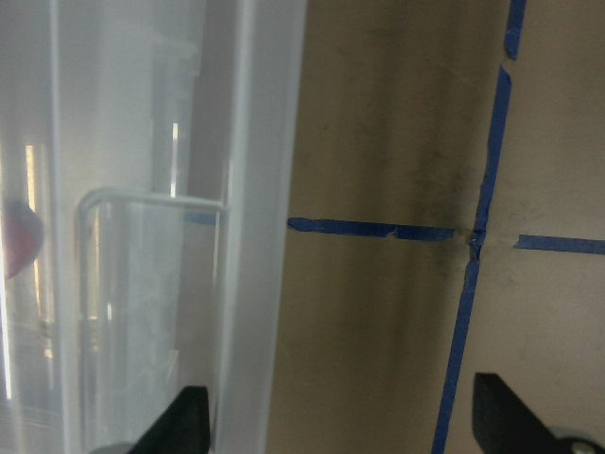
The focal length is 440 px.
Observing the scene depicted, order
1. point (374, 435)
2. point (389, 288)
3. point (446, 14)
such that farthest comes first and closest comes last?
point (374, 435) → point (389, 288) → point (446, 14)

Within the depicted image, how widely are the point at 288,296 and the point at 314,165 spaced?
9.5 centimetres

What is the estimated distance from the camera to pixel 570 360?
33.0cm

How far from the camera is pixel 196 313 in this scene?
0.31 meters

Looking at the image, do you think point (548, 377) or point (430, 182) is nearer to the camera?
point (430, 182)

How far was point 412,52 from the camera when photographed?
0.28 m

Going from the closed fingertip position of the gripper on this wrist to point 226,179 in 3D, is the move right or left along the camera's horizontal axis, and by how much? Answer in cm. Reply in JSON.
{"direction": "left", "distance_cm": 6.6}

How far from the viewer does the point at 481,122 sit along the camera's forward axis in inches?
11.38

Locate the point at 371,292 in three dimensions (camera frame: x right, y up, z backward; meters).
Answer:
(0.045, -0.049, -0.314)

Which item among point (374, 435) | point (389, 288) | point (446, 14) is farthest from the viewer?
point (374, 435)

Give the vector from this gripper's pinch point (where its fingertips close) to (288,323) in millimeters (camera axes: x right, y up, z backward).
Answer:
(-25, -13, -158)

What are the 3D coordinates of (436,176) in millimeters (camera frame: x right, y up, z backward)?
(87, 32, -296)

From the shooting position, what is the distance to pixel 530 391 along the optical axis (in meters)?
0.34

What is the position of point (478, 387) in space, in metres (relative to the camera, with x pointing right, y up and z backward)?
(0.055, -0.052, -0.140)

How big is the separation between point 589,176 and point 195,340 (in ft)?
0.98

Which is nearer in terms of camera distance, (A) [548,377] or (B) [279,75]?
(B) [279,75]

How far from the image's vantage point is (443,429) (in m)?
0.34

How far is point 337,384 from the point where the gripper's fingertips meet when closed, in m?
0.18

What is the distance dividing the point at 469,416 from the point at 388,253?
150 mm

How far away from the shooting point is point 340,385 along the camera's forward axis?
0.33 metres

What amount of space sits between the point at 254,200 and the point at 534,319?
0.730 ft

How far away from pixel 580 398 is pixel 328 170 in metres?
0.27

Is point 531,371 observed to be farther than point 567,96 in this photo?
Yes

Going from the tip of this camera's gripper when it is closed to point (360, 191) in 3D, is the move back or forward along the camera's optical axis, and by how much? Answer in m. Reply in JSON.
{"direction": "forward", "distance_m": 0.138}

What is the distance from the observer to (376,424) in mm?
339

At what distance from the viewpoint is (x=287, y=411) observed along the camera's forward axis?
0.33 metres

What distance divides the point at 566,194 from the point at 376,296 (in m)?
0.15
